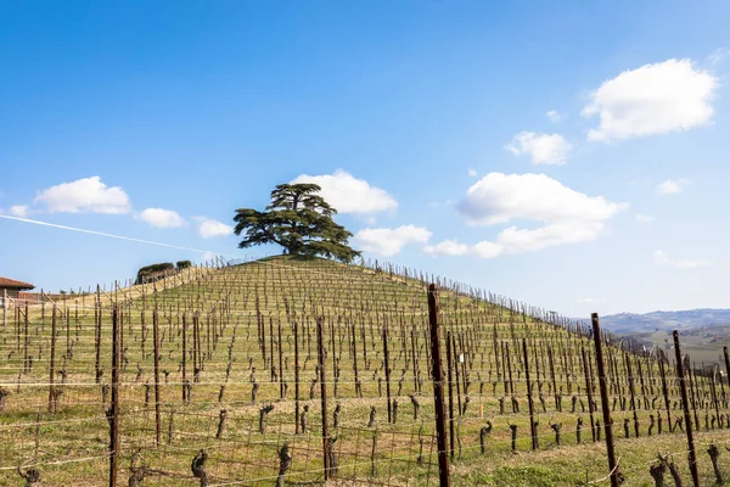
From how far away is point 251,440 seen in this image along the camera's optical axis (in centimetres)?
1486

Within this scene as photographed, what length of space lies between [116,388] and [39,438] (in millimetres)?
8061

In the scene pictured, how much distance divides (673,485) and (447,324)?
28.0m

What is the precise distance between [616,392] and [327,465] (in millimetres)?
24152

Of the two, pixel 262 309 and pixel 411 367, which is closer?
pixel 411 367

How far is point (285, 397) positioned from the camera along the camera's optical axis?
2089 centimetres

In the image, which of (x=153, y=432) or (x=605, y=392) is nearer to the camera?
(x=605, y=392)

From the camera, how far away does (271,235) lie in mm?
65000

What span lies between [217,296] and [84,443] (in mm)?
31125

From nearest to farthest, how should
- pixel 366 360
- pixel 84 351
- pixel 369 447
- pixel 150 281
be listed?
pixel 369 447, pixel 84 351, pixel 366 360, pixel 150 281

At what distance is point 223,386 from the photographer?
65.5ft

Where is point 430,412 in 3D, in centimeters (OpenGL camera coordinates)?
(246, -638, -2033)

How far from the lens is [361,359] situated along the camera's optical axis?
31.2m

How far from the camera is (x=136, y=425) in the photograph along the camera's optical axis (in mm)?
15523

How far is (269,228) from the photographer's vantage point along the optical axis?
2566 inches

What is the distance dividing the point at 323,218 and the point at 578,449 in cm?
5285

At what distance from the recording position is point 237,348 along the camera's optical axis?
1184 inches

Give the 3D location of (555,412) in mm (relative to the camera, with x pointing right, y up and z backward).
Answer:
(8178, -7238, -23078)

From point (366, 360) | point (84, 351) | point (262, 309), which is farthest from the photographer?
point (262, 309)

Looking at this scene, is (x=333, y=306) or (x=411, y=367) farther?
(x=333, y=306)

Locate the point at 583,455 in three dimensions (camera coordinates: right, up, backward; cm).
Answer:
(619, -602, -1523)

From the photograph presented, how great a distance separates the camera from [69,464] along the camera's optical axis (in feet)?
38.3

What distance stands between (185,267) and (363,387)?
4418cm
